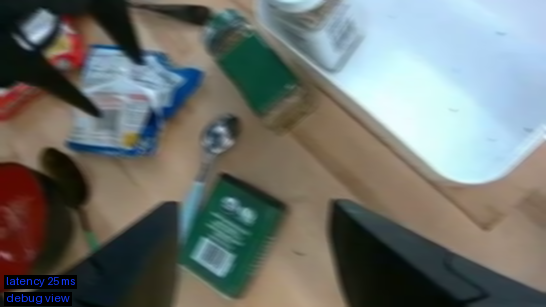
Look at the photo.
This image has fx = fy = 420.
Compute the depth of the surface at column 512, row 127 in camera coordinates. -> 31 cm
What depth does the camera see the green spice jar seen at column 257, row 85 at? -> 33 cm
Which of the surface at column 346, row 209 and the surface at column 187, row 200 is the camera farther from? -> The surface at column 187, row 200
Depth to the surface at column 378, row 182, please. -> 33 cm
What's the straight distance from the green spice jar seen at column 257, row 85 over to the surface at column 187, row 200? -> 11 cm
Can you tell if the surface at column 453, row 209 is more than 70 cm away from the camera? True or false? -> False
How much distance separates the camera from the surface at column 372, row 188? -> 33 cm
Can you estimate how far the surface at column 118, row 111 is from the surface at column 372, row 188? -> 22 cm
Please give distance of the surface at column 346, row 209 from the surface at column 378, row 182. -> 23 cm
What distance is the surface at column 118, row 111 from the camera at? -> 36 cm
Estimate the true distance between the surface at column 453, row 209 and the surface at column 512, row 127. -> 7 cm
